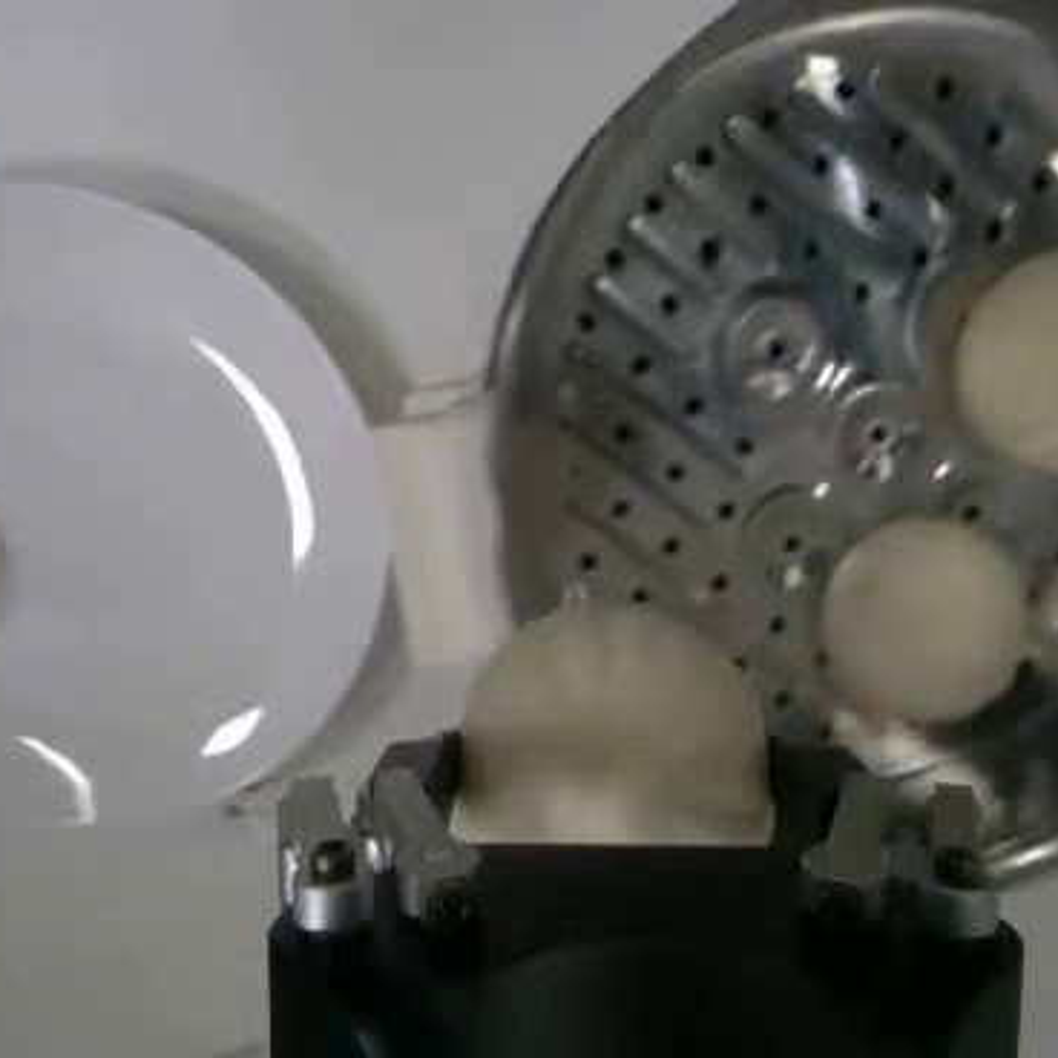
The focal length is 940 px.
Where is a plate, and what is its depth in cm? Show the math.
Location: (24, 355)
Endpoints: (47, 188), (47, 820)
Apparent span = 820 - 188 = 632 px
True span ≈ 32.5 cm
Distance from the camera = focal length * true span / apparent span = 940 * 32.5 / 632 = 48.3 cm
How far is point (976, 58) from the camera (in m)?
0.318
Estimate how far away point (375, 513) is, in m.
0.456
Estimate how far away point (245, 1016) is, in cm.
55.4
